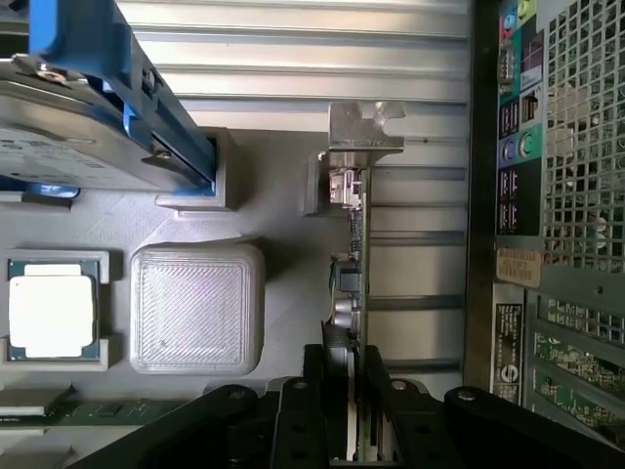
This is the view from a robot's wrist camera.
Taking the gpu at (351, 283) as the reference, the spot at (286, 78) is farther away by 0.082 metres.
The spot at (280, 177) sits 0.222 metres from the camera.
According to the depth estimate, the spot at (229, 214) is 0.220 metres from the camera.
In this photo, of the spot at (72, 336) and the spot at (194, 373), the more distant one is the spot at (72, 336).
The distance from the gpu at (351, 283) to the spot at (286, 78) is 0.142 metres.
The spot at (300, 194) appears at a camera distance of 0.223 metres.
